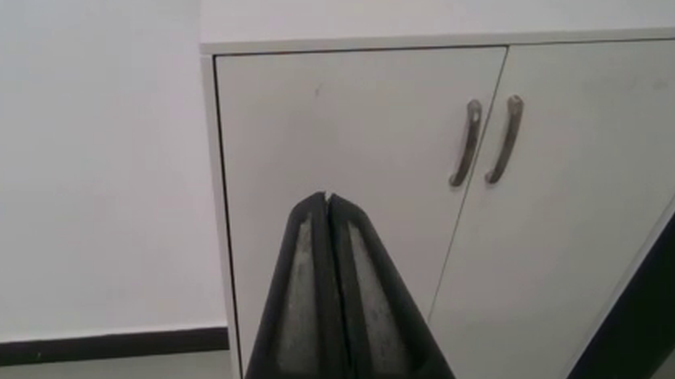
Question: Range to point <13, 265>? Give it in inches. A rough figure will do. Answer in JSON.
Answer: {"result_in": 32}

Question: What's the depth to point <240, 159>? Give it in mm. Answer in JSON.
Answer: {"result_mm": 450}

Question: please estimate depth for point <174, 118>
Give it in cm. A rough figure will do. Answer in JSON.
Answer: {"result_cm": 72}

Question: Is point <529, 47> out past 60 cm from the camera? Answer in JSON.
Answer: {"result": false}

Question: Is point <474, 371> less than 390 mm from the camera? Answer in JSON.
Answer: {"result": false}

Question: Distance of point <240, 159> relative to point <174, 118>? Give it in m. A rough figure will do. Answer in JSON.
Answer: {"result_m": 0.31}

